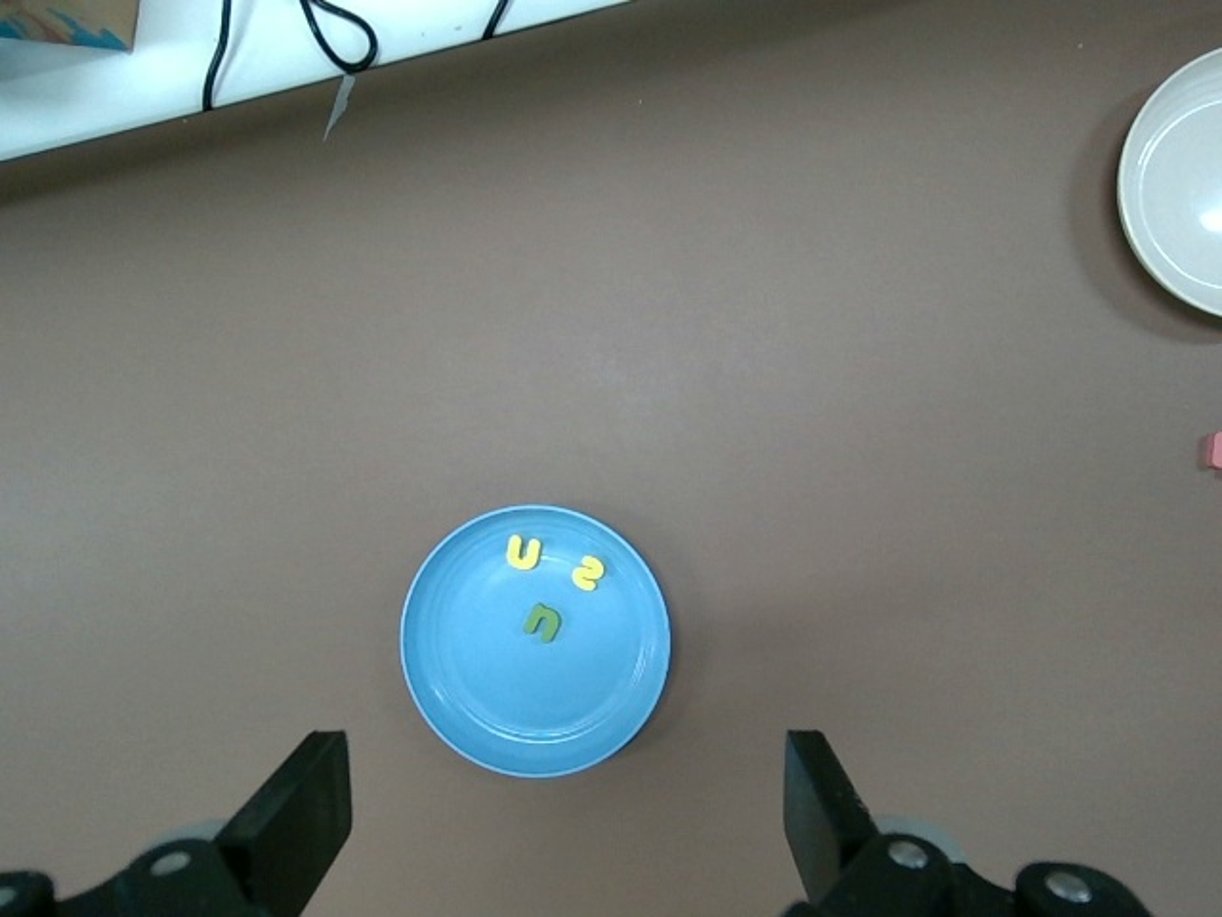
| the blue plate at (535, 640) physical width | 19.8cm |
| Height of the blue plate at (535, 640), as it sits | 1.8cm |
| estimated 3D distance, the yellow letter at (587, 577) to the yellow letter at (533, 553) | 4.4cm |
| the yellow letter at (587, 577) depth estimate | 55.1cm |
